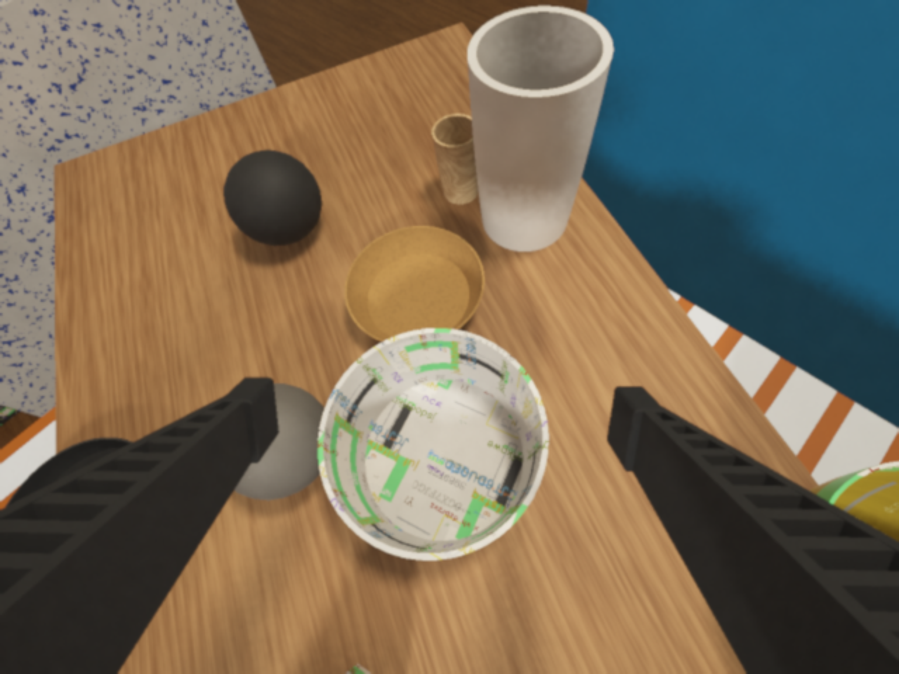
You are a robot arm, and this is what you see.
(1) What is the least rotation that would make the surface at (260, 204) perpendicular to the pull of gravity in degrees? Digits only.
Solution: 49
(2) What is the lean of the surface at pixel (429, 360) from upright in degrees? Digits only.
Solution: 7
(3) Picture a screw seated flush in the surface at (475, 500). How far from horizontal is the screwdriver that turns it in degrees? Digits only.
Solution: 90
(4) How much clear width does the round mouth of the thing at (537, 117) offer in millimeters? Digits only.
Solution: 67
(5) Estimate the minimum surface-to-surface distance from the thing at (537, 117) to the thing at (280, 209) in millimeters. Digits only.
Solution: 122
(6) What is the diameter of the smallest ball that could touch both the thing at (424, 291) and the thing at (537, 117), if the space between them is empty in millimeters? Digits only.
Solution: 26
